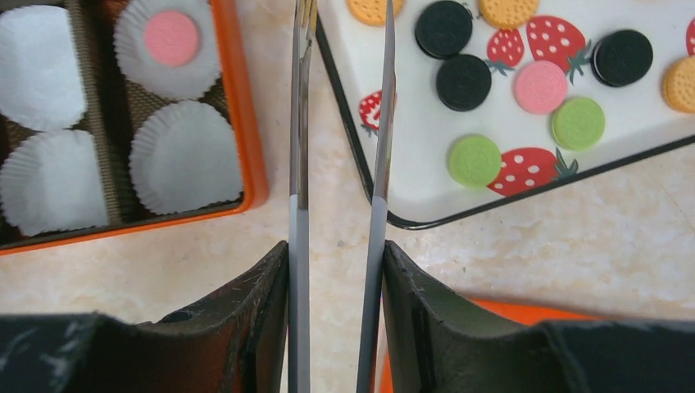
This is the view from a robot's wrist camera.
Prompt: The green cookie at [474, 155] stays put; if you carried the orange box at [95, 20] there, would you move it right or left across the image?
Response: right

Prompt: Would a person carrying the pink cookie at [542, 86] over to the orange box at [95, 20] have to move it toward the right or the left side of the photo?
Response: left

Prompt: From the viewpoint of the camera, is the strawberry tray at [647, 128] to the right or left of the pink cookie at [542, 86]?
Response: right

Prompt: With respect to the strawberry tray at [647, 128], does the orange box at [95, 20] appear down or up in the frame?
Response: up

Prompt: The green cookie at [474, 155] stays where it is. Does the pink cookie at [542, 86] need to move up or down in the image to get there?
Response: down

